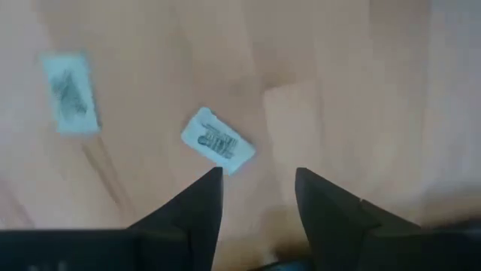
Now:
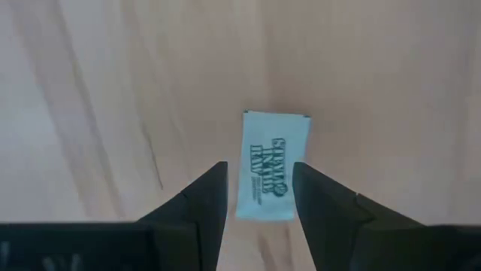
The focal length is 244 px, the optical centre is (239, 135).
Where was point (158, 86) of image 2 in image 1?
out of view
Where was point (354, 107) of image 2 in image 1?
[108, 48]
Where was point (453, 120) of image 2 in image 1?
[175, 47]
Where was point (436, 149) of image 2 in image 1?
[172, 69]
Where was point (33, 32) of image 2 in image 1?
out of view
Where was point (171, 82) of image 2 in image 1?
out of view
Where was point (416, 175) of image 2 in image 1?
[167, 88]
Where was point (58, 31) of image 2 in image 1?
out of view
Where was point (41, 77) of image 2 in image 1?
out of view
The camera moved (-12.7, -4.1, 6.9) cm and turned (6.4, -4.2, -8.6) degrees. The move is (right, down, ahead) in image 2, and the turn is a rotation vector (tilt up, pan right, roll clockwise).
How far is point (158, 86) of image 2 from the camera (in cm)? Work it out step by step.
Same point in image 1: out of view, so can't triangulate
Depth: about 11.8 cm
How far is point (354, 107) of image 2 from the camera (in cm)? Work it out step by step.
Same point in image 1: (108, 48)
Lens distortion: small
Corrected for the turn = (108, 48) rotated by (-6.4, 4.2, 8.6) degrees = (146, 64)
Shift in x = 146 - 354 = -208 px
Pixels from centre = 146 - 239 = -93 px
Depth = (focal length * move right - pixels from centre * move ahead) / shift = (244 * (-12.7) - (-93) * 6.9) / (-208) = (-3098.8 - (-641.7)) / (-208) = -2457.1 / (-208) = 11.8 cm
